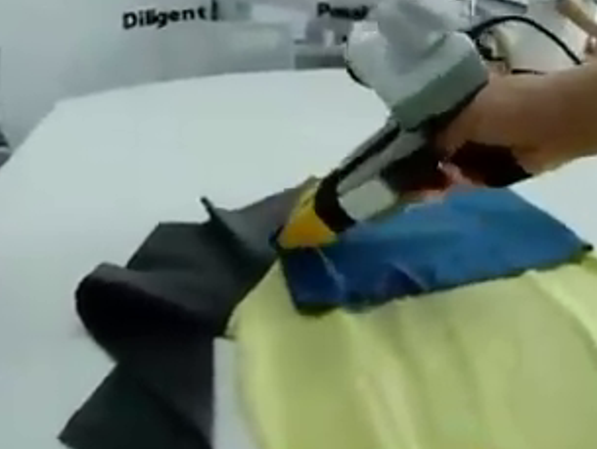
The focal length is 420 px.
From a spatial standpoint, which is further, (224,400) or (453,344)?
(453,344)

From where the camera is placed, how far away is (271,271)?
11.77 inches

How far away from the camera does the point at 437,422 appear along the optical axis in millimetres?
190

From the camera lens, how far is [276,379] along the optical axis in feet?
0.709

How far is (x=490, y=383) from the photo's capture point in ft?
0.693

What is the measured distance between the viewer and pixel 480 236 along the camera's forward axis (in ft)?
1.146

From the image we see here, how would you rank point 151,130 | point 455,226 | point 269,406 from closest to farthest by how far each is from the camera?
point 269,406 < point 455,226 < point 151,130

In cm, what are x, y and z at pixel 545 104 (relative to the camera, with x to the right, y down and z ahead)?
(13.8, -7.3, 20.1)

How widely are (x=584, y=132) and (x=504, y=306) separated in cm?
13.9

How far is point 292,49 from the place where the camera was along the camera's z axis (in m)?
1.331

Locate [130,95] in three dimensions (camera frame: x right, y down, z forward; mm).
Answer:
(-407, -322, 919)

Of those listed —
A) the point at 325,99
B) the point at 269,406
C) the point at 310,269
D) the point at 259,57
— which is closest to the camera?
the point at 269,406

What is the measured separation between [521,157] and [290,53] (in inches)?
48.81

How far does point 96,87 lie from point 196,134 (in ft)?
7.209

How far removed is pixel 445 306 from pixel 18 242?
1.306 feet

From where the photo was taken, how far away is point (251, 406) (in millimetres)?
202

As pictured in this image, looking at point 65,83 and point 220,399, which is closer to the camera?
point 220,399

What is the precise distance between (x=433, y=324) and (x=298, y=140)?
0.383 m

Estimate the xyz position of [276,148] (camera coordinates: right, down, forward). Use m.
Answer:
(-0.029, -0.102, 0.548)

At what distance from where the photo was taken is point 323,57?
7.461ft

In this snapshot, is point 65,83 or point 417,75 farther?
point 65,83

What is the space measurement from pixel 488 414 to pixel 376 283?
12.3 centimetres

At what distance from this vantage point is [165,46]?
126.2 centimetres
